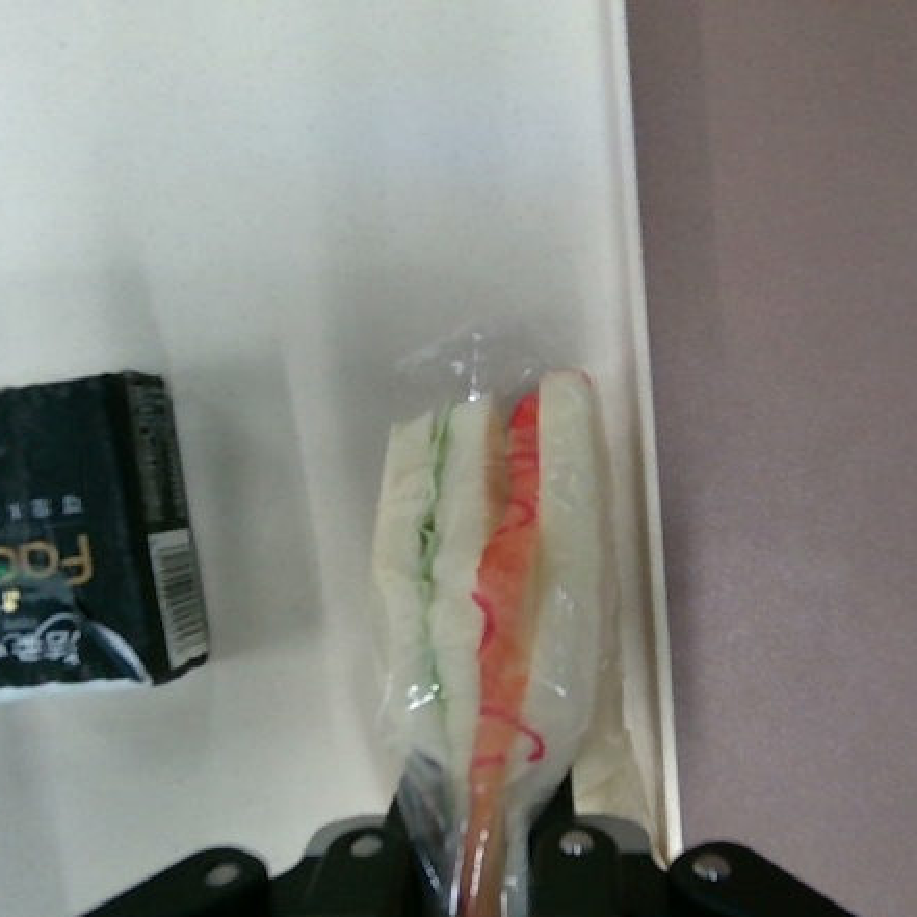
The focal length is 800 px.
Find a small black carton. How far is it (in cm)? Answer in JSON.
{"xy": [50, 533], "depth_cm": 17.3}
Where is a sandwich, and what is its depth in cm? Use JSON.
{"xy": [493, 593], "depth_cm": 13.3}
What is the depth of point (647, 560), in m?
0.199
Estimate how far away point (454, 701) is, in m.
0.126
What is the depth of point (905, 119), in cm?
19.5
